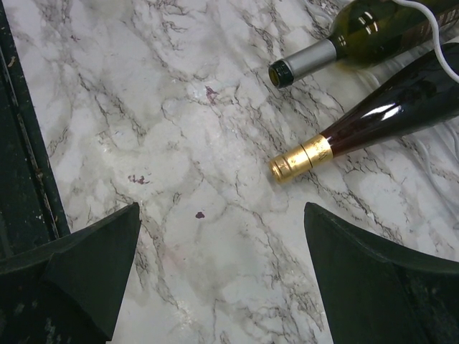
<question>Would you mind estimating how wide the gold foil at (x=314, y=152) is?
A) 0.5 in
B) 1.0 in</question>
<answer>B</answer>
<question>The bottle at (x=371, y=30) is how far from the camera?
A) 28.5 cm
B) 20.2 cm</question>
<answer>A</answer>
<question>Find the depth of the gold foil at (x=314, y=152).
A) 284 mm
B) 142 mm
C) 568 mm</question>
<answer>A</answer>
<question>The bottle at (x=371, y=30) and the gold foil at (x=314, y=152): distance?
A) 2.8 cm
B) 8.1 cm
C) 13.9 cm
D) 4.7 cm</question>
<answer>C</answer>
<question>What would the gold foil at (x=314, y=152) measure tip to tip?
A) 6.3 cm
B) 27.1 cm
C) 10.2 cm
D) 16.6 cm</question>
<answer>A</answer>
